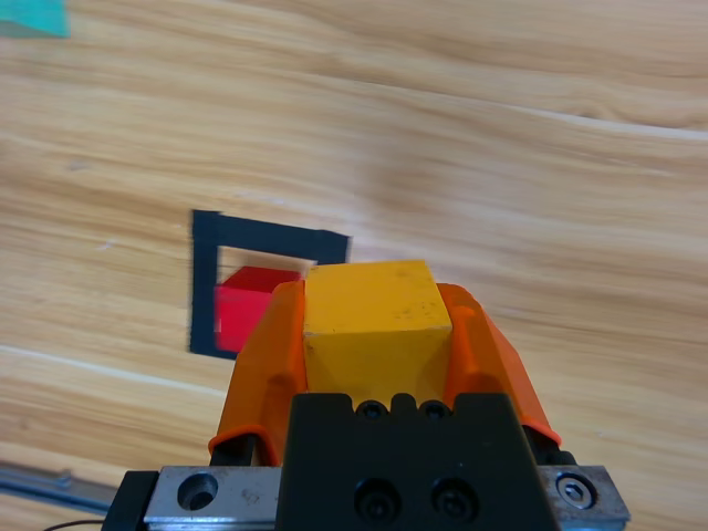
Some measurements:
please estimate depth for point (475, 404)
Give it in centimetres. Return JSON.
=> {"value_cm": 8.0}
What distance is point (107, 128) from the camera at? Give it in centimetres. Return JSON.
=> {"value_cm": 26.3}
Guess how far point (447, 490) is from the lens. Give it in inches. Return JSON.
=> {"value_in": 2.6}
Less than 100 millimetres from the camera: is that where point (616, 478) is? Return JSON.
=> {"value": false}
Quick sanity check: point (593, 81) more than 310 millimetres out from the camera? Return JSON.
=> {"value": false}
